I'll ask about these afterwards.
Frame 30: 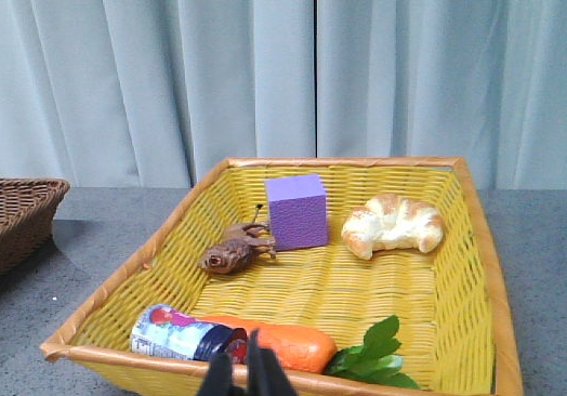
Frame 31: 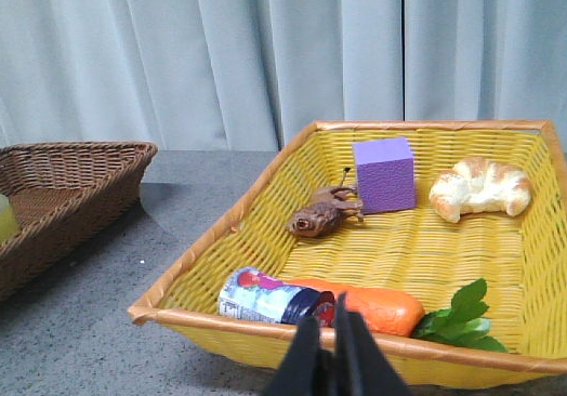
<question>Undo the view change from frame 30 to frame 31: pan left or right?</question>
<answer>Right</answer>
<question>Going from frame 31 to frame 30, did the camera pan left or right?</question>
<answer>Right</answer>
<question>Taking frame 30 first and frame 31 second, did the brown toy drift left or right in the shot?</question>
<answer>Right</answer>
